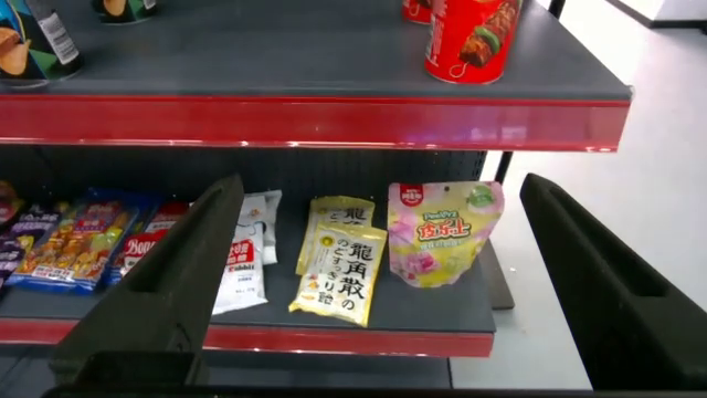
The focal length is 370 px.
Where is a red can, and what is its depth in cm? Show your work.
Pixel: (472, 29)
Edge pixels: (430, 41), (512, 41)
Span in pixels = 512 - 430 = 82 px
Actual span ≈ 6.0 cm
Distance from the camera = focal length × actual span / span in pixels = 370 × 6.0 / 82 = 27.1 cm
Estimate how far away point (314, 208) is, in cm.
76.3
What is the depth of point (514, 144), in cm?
29.4
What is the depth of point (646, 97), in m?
2.030
